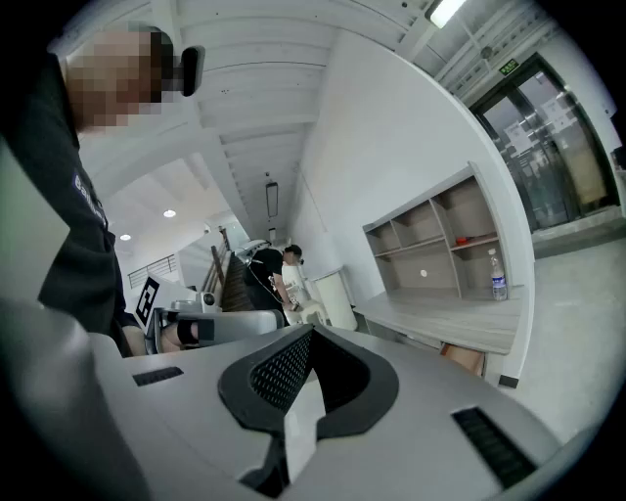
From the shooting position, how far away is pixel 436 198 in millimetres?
599

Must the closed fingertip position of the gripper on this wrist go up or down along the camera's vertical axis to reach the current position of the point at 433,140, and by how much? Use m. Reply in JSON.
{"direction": "up", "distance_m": 0.622}

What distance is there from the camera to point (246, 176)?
2.001 meters

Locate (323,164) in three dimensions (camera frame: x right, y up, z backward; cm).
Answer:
(11.9, 100.6, -158.5)

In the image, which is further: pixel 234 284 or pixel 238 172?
pixel 234 284

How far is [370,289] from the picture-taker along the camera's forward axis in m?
1.560

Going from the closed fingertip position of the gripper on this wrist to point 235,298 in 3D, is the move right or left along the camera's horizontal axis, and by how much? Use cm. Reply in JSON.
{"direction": "left", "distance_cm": 190.5}

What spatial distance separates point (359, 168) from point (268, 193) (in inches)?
58.26

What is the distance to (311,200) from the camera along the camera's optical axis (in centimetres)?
220.6

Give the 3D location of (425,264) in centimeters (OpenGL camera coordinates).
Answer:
(74.6, -9.5, -83.2)

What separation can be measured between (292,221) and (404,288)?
2.973 meters

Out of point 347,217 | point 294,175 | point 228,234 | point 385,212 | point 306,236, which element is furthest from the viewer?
point 228,234

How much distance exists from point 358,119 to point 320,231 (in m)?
1.588

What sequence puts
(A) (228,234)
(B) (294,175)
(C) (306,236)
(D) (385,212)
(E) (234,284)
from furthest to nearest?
(A) (228,234) > (E) (234,284) > (C) (306,236) > (B) (294,175) > (D) (385,212)

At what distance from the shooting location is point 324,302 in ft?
5.172

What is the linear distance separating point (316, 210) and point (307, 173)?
57.0 centimetres

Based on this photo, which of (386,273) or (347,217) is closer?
(386,273)

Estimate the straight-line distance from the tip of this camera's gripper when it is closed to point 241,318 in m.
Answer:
0.057

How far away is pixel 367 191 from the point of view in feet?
3.739

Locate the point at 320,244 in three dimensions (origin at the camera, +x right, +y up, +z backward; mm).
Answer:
(120, 104, -2452)

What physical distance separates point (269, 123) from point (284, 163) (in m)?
0.835

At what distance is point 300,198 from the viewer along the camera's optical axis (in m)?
2.591

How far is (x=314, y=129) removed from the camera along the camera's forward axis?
4.753 ft

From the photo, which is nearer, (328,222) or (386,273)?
(386,273)

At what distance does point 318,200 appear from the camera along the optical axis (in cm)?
201.2

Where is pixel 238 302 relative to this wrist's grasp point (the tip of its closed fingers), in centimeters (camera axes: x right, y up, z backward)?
(-177.2, -119.4, -306.1)

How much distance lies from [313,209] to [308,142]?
3.204 feet
